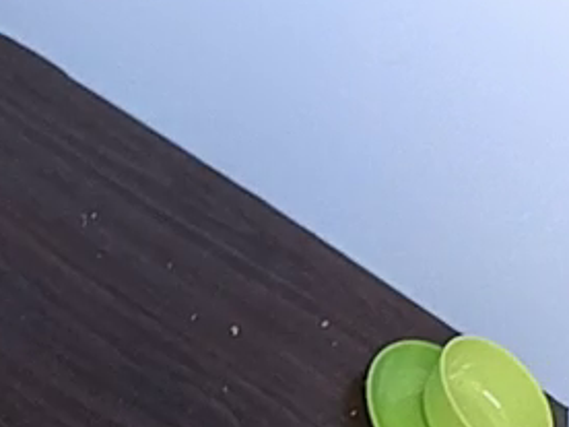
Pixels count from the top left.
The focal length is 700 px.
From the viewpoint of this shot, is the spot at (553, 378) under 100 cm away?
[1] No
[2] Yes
[2] Yes
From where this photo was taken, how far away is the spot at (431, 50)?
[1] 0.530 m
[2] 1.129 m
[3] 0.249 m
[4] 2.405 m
[1] 0.530 m
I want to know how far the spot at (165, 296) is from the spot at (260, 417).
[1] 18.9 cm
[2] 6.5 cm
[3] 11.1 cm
[3] 11.1 cm
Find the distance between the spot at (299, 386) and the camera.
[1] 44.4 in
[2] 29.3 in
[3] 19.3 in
[3] 19.3 in
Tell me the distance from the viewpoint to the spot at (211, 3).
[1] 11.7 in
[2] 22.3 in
[2] 22.3 in
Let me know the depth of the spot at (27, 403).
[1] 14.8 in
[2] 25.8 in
[1] 14.8 in
